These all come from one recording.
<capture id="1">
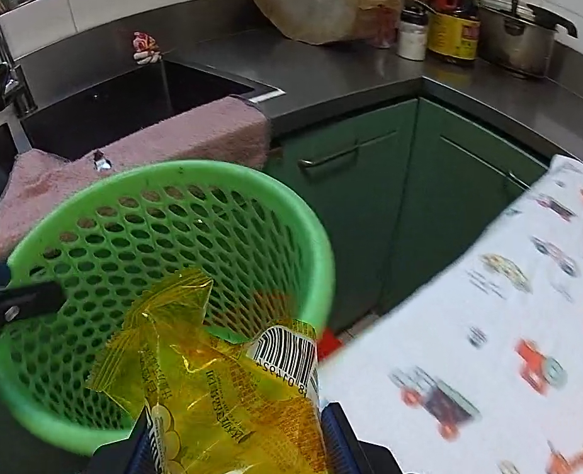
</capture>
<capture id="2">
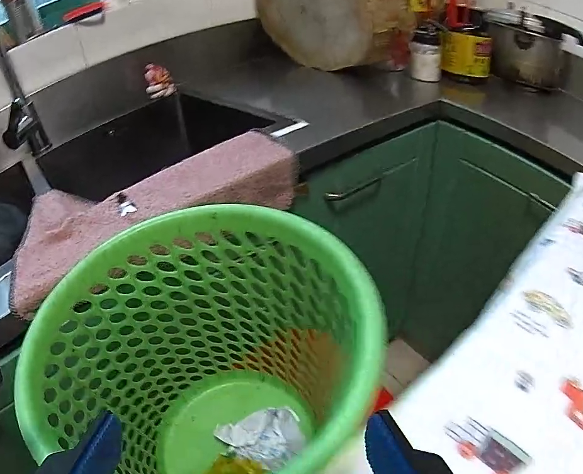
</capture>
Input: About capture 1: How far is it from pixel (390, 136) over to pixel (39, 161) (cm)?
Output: 58.9 centimetres.
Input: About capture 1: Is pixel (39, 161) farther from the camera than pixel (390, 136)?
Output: No.
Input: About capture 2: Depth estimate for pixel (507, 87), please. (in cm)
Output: 76.1 centimetres.
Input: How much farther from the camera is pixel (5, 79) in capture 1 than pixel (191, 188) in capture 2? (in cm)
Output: 7.6 centimetres.
